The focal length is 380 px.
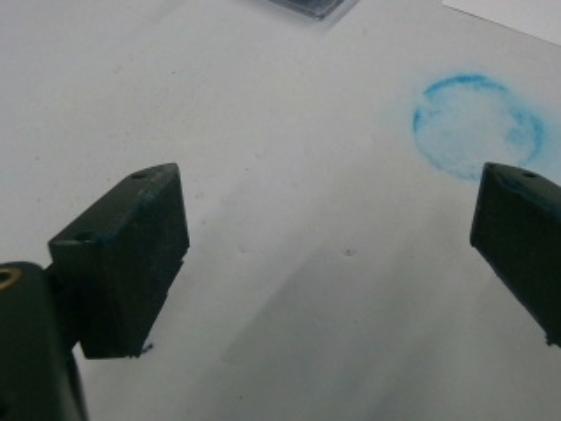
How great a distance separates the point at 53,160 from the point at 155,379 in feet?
0.36

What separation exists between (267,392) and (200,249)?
0.05 meters

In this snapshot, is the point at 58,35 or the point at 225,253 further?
the point at 58,35

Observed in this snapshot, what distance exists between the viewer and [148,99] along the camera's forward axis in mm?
181

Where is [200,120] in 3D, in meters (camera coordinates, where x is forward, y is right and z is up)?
(0.168, -0.034, 0.039)

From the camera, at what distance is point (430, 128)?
140 millimetres

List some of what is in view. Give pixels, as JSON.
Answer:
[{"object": "smudged blue ring", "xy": [477, 123]}]

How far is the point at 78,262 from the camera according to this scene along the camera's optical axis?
68 mm

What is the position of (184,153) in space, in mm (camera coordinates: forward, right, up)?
(161, -39, 24)

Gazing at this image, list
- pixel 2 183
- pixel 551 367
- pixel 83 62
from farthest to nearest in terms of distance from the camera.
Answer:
1. pixel 83 62
2. pixel 2 183
3. pixel 551 367

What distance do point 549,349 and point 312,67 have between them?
137 mm

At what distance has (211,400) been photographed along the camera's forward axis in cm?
11.3

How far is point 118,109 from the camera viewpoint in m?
0.18

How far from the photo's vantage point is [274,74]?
0.562 feet

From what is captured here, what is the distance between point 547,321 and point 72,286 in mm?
91

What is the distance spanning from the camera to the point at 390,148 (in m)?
0.14

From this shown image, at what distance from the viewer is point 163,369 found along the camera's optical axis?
0.12m

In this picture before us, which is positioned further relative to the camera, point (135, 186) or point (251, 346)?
point (251, 346)
